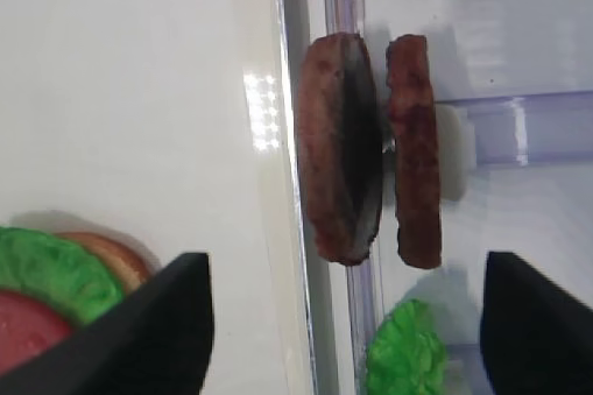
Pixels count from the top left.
**Question:** gripper cam: up or down to line up with the outer patty seen at (338, 108)?
**Answer:** up

**Question:** The outer patty seen at (338, 108) is how far from the camera?
**Answer:** 7.7 inches

**Question:** How far should the hand move laterally to line up with the outer patty seen at (338, 108)?
**Answer:** left 0.1 inches

